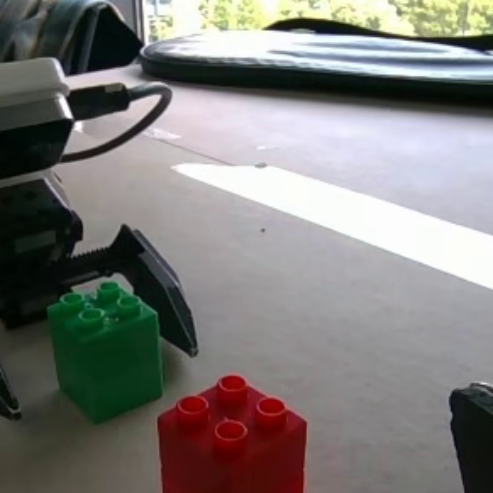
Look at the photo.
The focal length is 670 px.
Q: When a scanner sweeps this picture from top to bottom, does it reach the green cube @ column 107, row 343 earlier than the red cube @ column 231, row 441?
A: yes
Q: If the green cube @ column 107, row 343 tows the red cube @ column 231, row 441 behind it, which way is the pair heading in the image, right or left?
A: left
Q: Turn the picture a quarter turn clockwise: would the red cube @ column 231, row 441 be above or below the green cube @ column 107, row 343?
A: below
